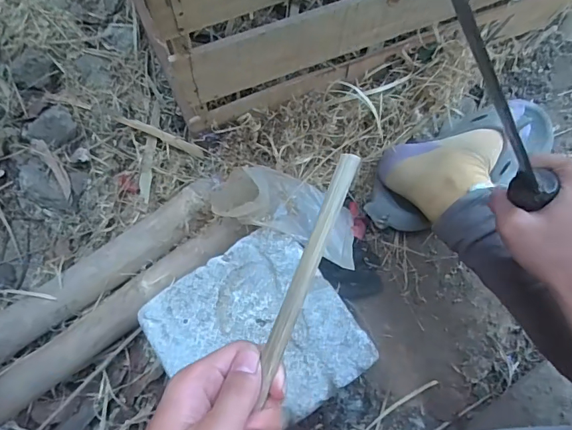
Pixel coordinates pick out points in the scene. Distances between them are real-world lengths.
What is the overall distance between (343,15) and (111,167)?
378mm

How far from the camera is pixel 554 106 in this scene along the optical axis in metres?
0.68

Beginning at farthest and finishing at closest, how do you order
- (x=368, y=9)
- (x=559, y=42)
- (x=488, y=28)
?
(x=559, y=42)
(x=488, y=28)
(x=368, y=9)

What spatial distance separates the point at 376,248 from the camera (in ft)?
1.93

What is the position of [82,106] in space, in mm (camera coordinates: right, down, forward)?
(-293, -156, 634)

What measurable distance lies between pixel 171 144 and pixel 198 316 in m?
0.25

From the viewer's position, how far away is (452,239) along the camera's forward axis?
49.4 cm

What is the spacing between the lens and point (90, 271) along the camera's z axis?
521 mm

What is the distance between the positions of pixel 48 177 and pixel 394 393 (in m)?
0.55

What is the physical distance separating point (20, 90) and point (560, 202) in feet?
2.20

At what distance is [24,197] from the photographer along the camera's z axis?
0.60m

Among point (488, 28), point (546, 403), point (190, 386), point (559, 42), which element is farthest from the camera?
point (559, 42)

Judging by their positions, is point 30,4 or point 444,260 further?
point 30,4

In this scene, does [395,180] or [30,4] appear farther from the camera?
[30,4]

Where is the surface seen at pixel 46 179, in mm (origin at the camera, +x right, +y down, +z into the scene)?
(-330, -49, 606)

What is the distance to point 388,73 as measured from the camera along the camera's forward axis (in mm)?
601

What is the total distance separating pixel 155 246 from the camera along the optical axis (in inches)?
21.17

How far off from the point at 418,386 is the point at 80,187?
20.81 inches

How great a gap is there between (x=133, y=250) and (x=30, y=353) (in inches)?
6.46

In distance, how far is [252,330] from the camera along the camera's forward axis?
0.46m

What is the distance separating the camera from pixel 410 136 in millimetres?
587

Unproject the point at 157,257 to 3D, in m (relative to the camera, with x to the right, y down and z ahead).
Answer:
(-0.159, 0.052, 0.544)

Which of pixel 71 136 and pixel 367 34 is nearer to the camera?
pixel 367 34
